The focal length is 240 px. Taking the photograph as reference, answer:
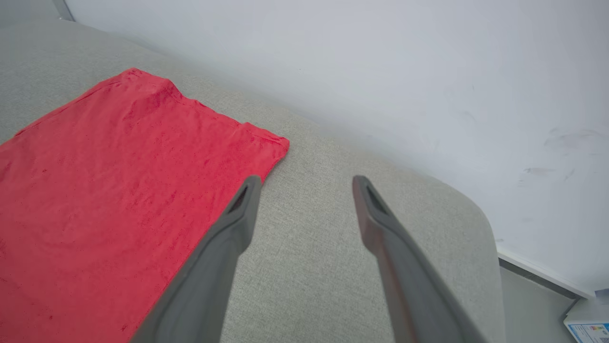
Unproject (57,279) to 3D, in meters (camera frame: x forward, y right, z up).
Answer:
(0.233, -0.259, -0.118)

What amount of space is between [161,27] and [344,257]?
2.454ft

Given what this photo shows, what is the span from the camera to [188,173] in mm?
326

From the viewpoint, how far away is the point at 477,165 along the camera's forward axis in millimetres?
533

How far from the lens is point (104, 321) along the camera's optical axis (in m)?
0.223

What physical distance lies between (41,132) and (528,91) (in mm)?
789

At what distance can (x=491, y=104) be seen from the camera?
436 mm

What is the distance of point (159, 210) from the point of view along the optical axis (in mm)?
289

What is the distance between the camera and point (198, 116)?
0.399m

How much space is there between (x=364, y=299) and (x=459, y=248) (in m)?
0.188

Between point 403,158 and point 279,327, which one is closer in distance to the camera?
point 279,327

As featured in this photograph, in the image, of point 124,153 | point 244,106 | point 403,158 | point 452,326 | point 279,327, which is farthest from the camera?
point 403,158

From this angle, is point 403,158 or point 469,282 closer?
point 469,282

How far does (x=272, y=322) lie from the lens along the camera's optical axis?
24.8cm

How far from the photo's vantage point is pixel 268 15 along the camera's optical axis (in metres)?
0.494

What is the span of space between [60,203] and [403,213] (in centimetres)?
46.7

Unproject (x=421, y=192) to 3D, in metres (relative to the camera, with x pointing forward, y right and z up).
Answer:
(0.412, 0.211, -0.043)

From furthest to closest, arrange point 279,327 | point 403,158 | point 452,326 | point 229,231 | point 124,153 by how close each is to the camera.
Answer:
point 403,158 > point 124,153 > point 279,327 > point 229,231 > point 452,326

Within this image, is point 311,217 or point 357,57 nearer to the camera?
point 311,217

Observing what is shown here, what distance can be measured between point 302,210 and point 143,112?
305mm

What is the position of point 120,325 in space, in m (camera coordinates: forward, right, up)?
(0.223, -0.182, -0.157)

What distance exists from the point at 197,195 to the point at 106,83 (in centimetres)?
29.1

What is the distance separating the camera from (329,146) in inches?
16.99
